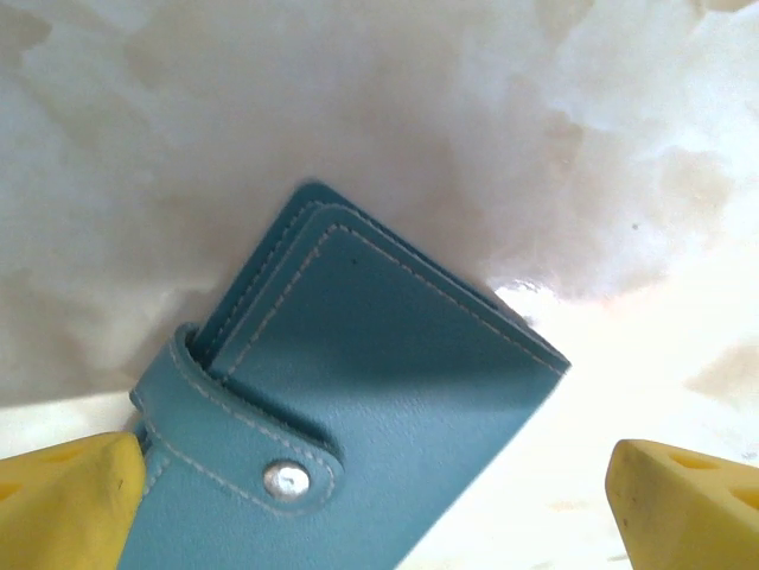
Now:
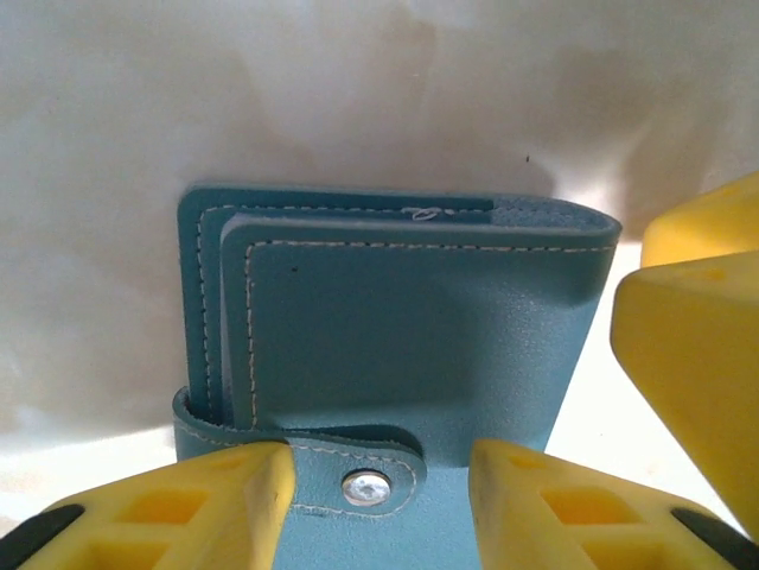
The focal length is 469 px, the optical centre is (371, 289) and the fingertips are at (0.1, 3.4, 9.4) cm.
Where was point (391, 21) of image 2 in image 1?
[553, 123]
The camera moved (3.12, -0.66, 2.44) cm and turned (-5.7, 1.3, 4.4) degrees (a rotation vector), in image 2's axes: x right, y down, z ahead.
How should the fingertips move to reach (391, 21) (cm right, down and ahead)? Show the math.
Same point in image 1: (553, 123)
Lens distortion: small
Without the rotation = (553, 123) rotated by (5.7, -1.3, -4.4) degrees = (533, 56)
Disparity in x = 533 − 391 = 142 px
Pixels from centre = 533 − 371 = 162 px
Depth = (focal length × move right − pixels from centre × move ahead) / disparity = (469 × 3.12 − 162 × 2.44) / 142 = (1463.28 − 395.28) / 142 = 1068 / 142 = 7.5 cm
Right of the camera = (x − centre x) × depth / focal length = (391 − 371) × 7.5 / 469 = 0.3 cm
Down from the camera = (y − centre y) × depth / focal length = (21 − 289) × 7.5 / 469 = -4.3 cm
Offset = (right, down, depth) − fingertips = (0.3, -4.3, 7.5) − (0.1, 3.4, 9.4) = (0.2, -7.7, -1.9) cm
Would the fingertips close on that exact spot? no
